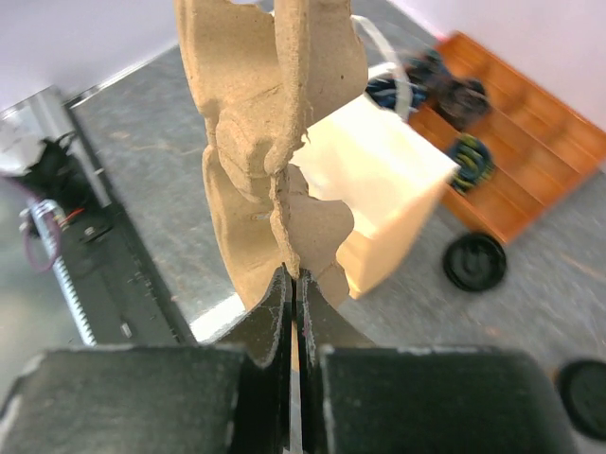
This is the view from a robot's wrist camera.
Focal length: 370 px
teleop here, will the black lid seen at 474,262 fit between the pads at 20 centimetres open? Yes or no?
yes
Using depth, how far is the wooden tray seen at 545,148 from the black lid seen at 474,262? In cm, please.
roughly 22.5 centimetres
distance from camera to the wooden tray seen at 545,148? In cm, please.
roughly 59.0 centimetres
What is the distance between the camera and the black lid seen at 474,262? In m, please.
roughly 0.557 metres
